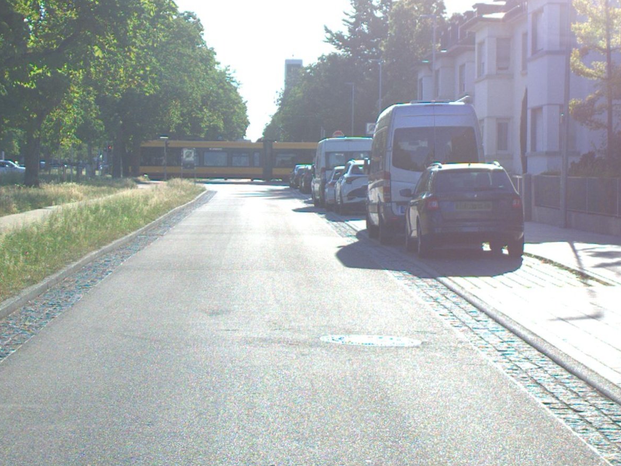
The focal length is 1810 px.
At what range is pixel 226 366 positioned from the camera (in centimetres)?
1335

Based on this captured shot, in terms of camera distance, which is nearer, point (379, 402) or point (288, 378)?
point (379, 402)

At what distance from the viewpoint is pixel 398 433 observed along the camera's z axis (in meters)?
10.3

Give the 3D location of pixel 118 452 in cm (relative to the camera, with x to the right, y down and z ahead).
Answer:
(-99, 113, 938)

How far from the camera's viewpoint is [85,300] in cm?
1992

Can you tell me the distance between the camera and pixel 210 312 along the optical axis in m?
18.2

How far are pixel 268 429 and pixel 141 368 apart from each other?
10.5 feet

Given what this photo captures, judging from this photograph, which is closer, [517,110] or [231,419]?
[231,419]

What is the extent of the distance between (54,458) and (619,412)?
4.14 metres

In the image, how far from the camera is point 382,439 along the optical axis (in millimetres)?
10118

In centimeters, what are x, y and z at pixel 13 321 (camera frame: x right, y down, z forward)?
(-285, 84, 1730)

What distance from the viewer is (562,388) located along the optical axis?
12909 mm

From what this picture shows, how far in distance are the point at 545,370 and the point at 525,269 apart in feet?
42.2

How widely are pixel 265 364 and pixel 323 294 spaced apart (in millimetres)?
7443

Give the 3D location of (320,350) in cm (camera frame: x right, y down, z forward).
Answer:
(8, 94, 1472)

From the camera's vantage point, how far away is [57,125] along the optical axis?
67576mm

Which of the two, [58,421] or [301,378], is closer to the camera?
[58,421]

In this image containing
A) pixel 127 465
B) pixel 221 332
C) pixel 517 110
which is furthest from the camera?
pixel 517 110

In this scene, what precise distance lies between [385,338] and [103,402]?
5018mm

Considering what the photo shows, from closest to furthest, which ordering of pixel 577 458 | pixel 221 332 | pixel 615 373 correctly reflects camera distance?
pixel 577 458 < pixel 615 373 < pixel 221 332

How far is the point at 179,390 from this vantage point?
11.9m

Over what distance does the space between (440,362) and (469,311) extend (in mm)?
5165

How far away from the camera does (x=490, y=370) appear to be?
551 inches
